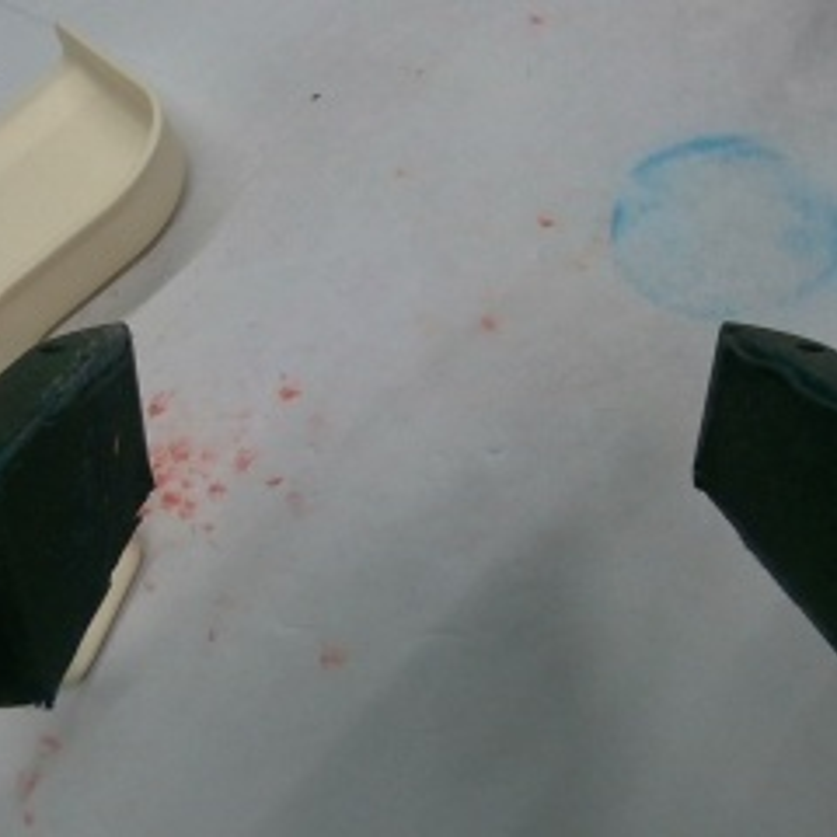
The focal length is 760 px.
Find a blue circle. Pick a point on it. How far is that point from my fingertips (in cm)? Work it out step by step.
Where the fingertips would meet: at (417, 386), depth ≈ 10.8 cm
Blue circle: at (730, 235), depth ≈ 15.6 cm
Forward = object depth - fingertip depth = 15.6 - 10.8 = 4.8 cm
Right of the fingertips ≈ 6.7 cm
Down from the fingertips ≈ -3.4 cm
Straight-line distance = sqrt(forward^2 + right^2 + down^2) = sqrt(4.8^2 + 6.7^2 + (-3.4)^2) = 8.9 cm
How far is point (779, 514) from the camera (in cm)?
8.8
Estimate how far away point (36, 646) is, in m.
0.077
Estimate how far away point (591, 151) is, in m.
0.177
